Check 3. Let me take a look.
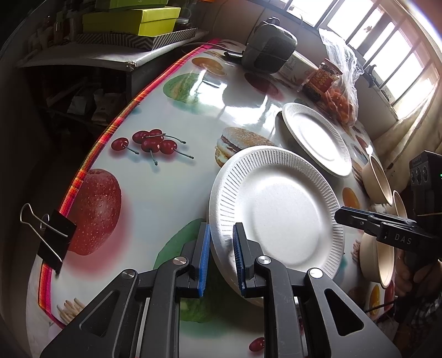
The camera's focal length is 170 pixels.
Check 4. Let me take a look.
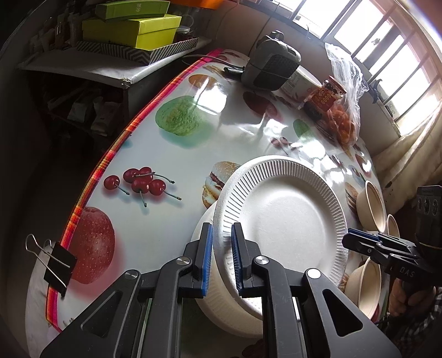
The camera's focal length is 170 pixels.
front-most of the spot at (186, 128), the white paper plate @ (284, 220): the white paper plate @ (284, 220)
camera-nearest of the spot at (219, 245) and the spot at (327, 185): the spot at (219, 245)
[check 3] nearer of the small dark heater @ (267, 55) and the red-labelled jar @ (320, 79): the small dark heater
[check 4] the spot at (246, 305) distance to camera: 0.103 m
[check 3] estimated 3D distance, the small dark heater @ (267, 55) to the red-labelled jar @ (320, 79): 0.174 m
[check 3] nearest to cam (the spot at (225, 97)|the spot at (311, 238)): the spot at (311, 238)
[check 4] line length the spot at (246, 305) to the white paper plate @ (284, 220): 0.090 m
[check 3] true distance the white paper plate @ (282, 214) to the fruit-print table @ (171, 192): 0.112 m
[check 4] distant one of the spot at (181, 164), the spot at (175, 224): the spot at (181, 164)
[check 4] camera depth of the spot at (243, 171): 0.152 m
